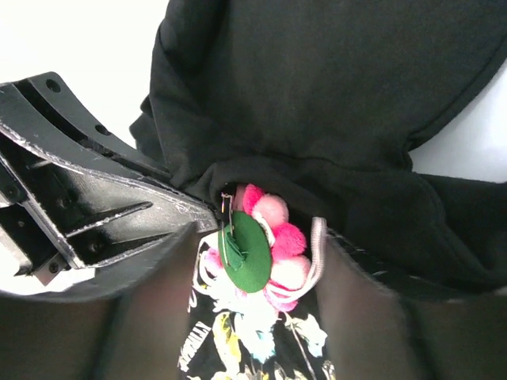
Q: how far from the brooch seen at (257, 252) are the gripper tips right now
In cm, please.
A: About 1.2 cm.
